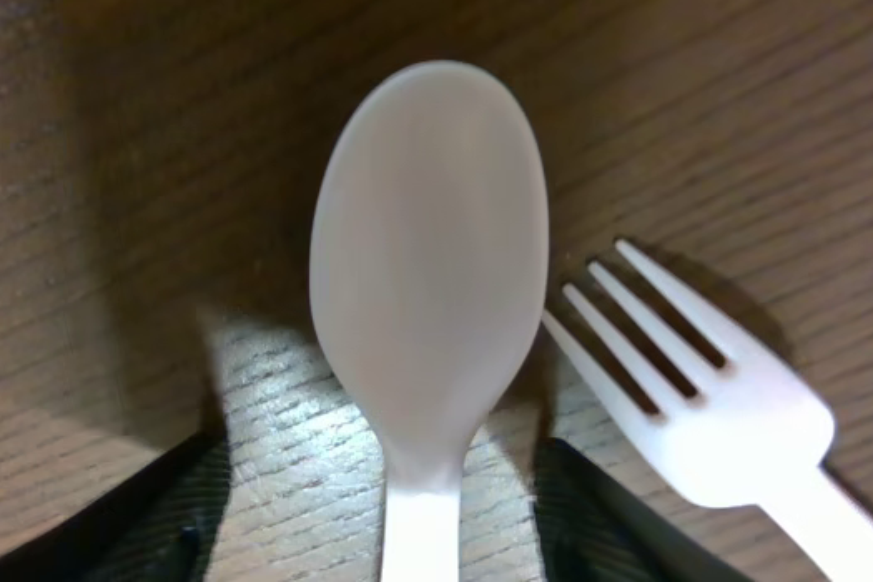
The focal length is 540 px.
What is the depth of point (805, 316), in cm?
8.6
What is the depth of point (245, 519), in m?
0.10
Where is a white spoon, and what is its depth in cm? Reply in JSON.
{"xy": [428, 263], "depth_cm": 7.4}
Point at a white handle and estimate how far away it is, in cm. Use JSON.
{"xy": [421, 532], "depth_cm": 10.1}
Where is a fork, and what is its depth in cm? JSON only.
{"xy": [735, 441], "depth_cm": 8.2}
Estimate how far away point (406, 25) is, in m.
0.07
